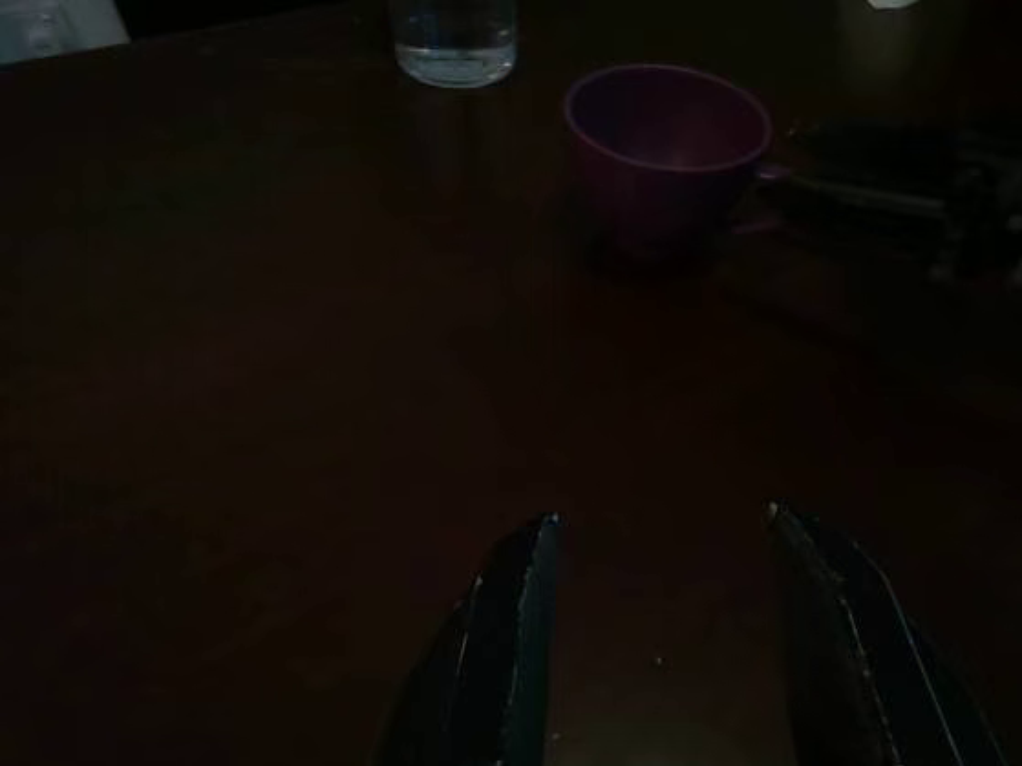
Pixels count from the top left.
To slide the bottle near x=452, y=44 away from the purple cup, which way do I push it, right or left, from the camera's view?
left

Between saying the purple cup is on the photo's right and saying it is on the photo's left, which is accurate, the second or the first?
the first

